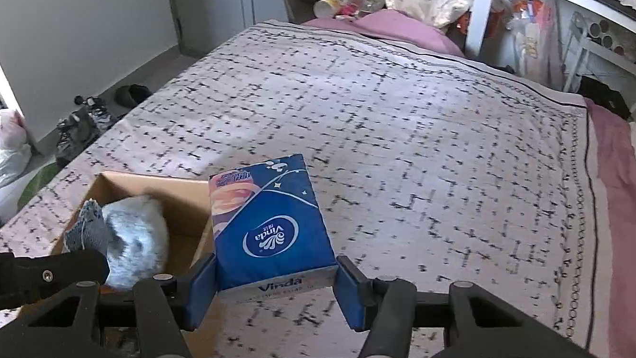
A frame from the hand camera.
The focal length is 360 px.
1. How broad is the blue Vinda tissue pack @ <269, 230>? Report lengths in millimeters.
43 mm
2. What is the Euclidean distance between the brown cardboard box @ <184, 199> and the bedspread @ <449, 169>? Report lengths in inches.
12.6 in
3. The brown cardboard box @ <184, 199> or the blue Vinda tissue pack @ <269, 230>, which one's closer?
the blue Vinda tissue pack
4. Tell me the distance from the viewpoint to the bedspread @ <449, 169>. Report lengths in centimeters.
41.4 cm
